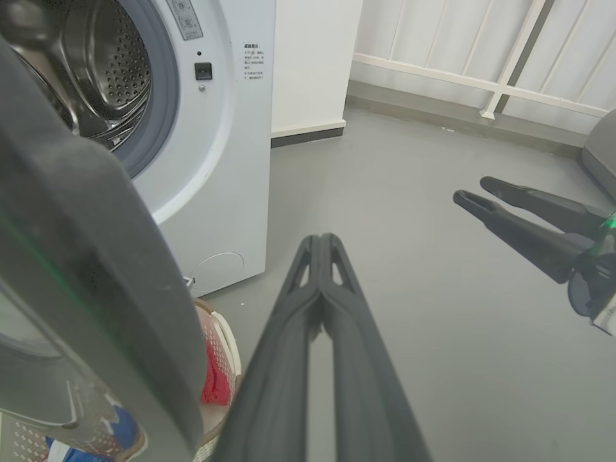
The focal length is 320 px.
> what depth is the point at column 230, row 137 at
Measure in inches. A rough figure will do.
Its depth is about 20 inches.
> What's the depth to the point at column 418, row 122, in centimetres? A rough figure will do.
The camera is 153 centimetres from the point at column 418, row 122.
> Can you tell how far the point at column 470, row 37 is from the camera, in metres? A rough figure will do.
About 1.33 metres from the camera.
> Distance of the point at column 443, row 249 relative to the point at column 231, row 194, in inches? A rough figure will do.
Roughly 25 inches.
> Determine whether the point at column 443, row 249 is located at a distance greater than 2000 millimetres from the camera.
no
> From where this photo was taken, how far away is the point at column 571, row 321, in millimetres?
I'd say 739 millimetres.
